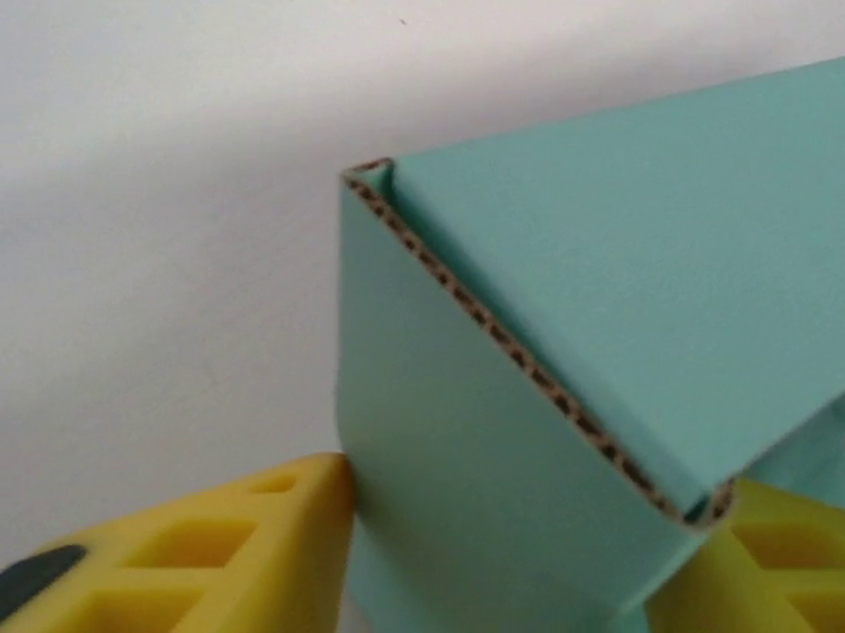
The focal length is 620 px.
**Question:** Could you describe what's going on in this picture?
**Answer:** A teal cardboard box is seen close up, with its corrugated edge facing the camera. Yellow gripper fingers with cut-out holes sit on either side of it near the bottom of the view. The background is a plain, pale surface with soft shadows.

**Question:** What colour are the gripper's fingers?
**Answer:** Bright yellow

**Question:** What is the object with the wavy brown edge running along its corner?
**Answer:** It is a box made of corrugated cardboard.

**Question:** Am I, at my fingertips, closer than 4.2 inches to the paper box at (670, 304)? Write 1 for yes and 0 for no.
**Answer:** 1

